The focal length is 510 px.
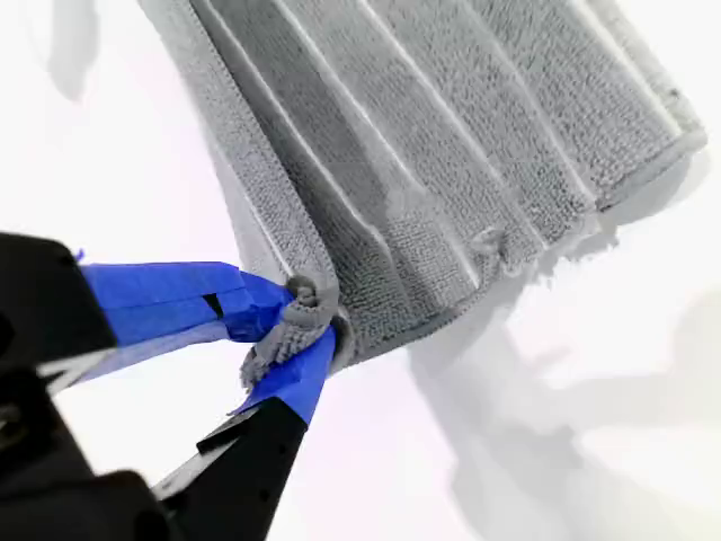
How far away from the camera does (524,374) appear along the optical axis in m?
0.185

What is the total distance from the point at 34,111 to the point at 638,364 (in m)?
0.350

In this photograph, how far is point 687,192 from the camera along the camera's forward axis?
0.480 ft

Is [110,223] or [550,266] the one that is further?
[110,223]

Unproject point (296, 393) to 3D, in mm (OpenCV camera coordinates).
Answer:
(-14, 26, 107)

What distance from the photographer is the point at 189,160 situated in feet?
0.818

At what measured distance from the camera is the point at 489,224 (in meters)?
0.153

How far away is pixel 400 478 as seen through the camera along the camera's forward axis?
22.7 centimetres

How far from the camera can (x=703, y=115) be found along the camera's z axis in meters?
0.139

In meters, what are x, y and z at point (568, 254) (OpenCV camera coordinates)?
(0.066, -0.005, 0.167)

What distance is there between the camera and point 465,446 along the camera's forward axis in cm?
20.5

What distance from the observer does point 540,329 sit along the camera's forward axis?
178mm

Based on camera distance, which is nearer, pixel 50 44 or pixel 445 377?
pixel 445 377

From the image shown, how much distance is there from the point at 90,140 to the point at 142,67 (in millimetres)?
64

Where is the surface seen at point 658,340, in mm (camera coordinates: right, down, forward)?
(91, 22, 159)

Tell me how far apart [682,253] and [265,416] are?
129mm

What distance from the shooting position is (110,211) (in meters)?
0.292

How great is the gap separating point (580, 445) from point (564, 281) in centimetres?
5.9

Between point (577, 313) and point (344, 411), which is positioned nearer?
point (577, 313)

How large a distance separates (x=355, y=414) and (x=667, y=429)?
12.3 cm

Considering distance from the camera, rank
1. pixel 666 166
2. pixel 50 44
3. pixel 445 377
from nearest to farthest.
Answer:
pixel 666 166 → pixel 445 377 → pixel 50 44

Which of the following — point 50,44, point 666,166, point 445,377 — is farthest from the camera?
point 50,44

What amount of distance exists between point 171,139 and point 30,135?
5.29 inches
